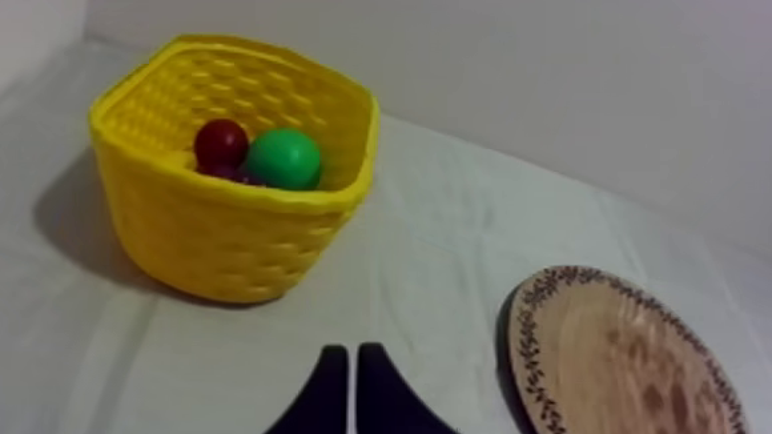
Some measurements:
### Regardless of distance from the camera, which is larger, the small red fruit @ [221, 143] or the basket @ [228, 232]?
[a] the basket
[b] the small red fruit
a

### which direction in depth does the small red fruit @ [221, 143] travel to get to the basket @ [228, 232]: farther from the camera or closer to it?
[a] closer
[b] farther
a

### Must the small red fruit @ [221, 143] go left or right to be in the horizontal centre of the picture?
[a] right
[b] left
a

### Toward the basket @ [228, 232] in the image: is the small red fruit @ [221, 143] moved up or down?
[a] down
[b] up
a

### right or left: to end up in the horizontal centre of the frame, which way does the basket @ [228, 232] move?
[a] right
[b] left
a

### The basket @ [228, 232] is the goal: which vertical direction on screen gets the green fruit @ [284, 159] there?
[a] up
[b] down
b

